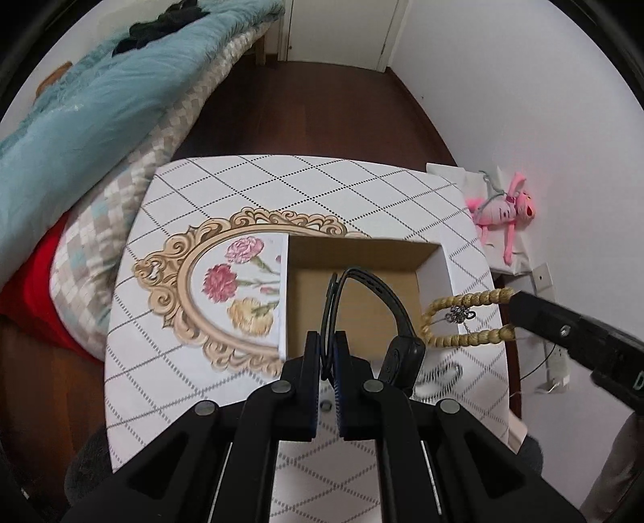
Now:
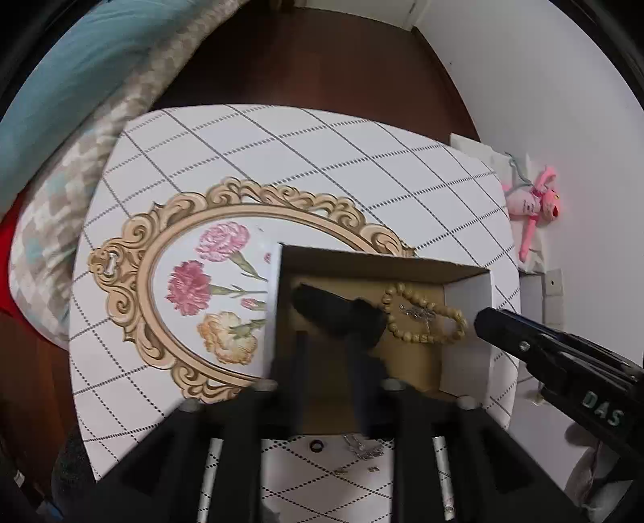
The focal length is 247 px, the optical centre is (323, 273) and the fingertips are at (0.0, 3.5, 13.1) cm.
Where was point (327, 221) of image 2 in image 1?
[318, 232]
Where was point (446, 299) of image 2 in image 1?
[419, 282]
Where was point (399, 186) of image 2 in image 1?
[371, 204]
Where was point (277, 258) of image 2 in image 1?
[285, 252]
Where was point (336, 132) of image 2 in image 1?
[320, 171]
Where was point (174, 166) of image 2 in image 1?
[203, 200]
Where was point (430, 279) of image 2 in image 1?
[402, 265]
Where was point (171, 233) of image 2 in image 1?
[204, 246]
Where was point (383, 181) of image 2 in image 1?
[358, 201]
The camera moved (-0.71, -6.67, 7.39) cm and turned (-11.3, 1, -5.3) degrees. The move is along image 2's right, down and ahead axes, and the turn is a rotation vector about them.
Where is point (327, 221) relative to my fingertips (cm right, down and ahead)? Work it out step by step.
In image 1: (318, 232)
Lens distortion: small
With the camera's turn undone = (318, 232) rotated by (11.3, -1, 5.3) degrees = (320, 179)
Shift in y = 179 - 221 = -42 px
Pixels from centre = 179 - 273 = -94 px
Depth = (focal length * move down - pixels from centre * move ahead) / shift = (247 * (-6.67) - (-94) * 7.39) / (-42) = (-1647.49 - (-694.66)) / (-42) = -952.83 / (-42) = 22.7 cm
Right of the camera = (x - centre x) * depth / focal length = (327 - 323) * 22.7 / 247 = 0.4 cm
Down from the camera = (y - centre y) * depth / focal length = (221 - 273) * 22.7 / 247 = -4.8 cm
Offset = (right, down, depth) - fingertips = (0.4, -4.8, 22.7) - (0.0, 3.5, 13.1) = (0.4, -8.3, 9.6) cm
Would the fingertips close on that exact spot? no
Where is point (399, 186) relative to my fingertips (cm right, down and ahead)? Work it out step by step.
In image 1: (371, 204)
Lens distortion: too large to triangulate
Depth by eye ≈ 25.3 cm
Right of the camera ≈ 8.3 cm
Down from the camera ≈ -9.6 cm
Offset = (right, down, depth) - fingertips = (8.3, -9.6, 25.3) - (0.0, 3.5, 13.1) = (8.3, -13.1, 12.2) cm
Would the fingertips close on that exact spot? no
